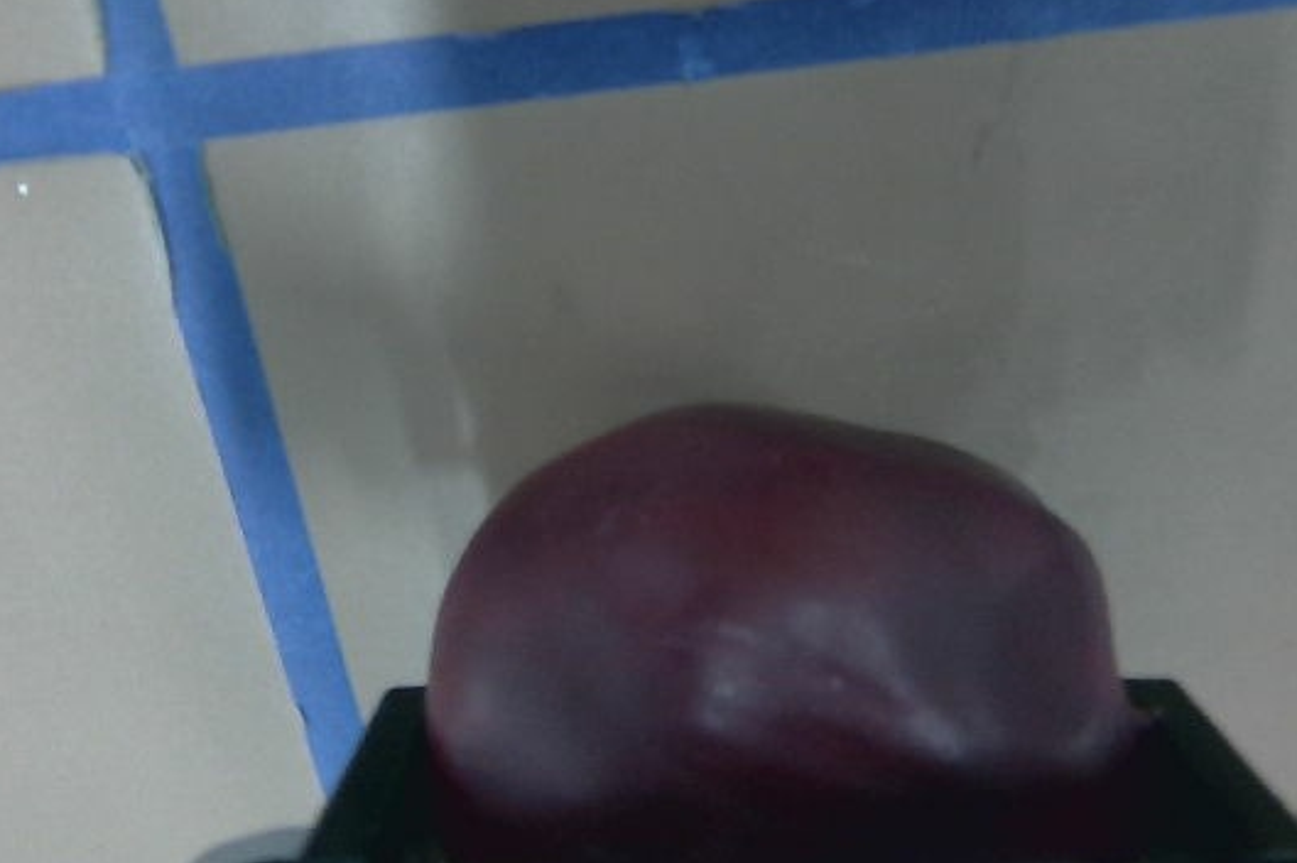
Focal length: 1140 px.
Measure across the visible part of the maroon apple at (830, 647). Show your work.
Real span ≈ 8.3 cm
Endpoints: (435, 647), (1111, 647)
Apparent span = 1111 - 435 = 676 px
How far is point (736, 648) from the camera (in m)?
0.125
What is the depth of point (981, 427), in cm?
17.7
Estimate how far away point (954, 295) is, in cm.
16.8
